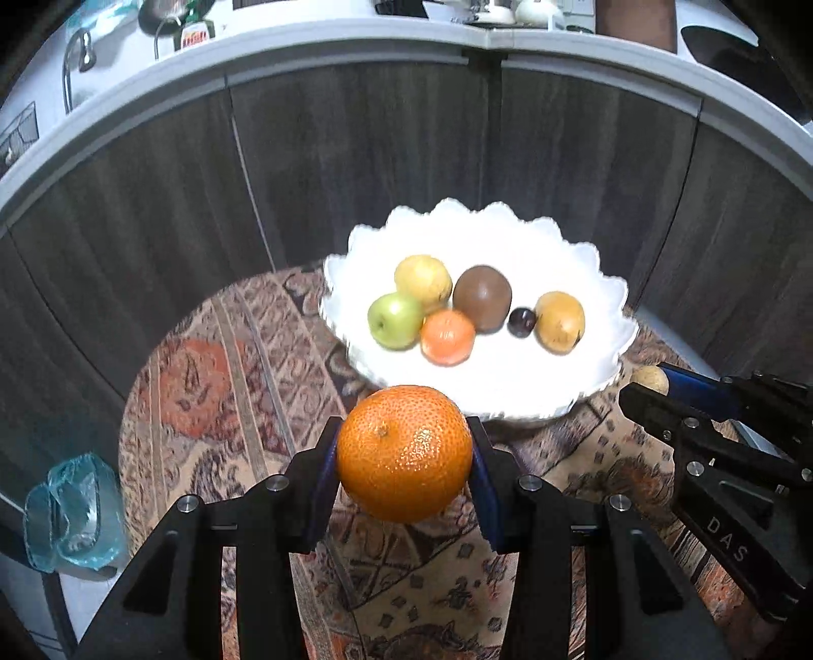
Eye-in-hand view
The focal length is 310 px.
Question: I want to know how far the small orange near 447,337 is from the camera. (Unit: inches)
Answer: 9.8 in

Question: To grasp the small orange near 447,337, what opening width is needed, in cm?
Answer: 4.5 cm

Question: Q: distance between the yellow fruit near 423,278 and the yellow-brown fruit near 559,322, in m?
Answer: 0.128 m

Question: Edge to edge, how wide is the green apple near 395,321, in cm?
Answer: 4.6 cm

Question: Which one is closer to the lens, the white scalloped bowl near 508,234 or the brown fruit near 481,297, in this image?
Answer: The brown fruit

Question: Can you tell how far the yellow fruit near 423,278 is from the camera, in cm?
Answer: 27.6 cm

